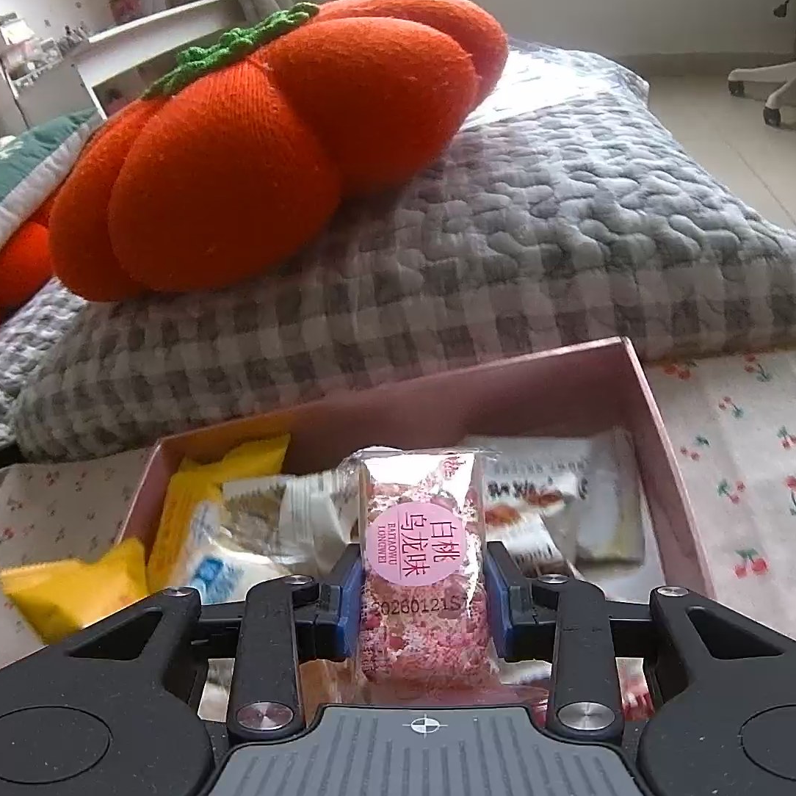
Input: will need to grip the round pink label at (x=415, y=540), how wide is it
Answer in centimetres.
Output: 2.4 cm
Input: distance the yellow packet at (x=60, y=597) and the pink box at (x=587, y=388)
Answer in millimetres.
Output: 243 mm
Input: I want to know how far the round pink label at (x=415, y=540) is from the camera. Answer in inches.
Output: 5.1 in
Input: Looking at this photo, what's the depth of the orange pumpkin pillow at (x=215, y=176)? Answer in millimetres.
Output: 245 mm
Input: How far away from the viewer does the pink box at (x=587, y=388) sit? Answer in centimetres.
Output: 23.8 cm
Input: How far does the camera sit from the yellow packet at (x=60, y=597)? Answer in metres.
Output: 0.176 m
